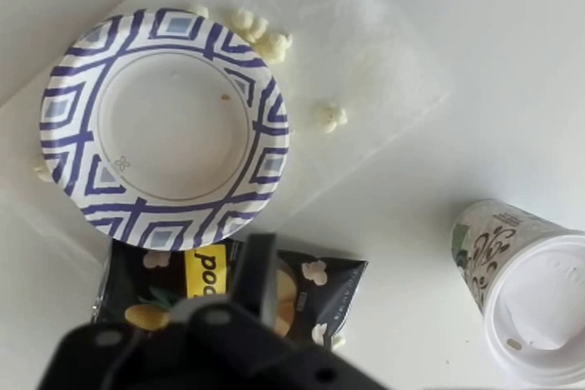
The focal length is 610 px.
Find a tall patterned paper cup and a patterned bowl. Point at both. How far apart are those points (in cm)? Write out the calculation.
Tall patterned paper cup: at (498, 242), depth ≈ 37.2 cm
Patterned bowl: at (166, 222), depth ≈ 40.3 cm
Offset across the image ≈ 21.1 cm
Depth offset = 40.3 − 37.2 = 3.1 cm
Distance = √(offset across the image² + depth offset²) = √(21.1² + 3.1²) = 21.3 cm
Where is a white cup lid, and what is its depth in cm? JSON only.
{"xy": [547, 297], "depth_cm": 35.8}
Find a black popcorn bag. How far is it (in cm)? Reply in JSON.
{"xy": [320, 288], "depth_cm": 42.1}
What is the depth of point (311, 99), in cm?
41.4
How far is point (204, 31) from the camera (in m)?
0.362
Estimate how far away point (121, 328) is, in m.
0.110
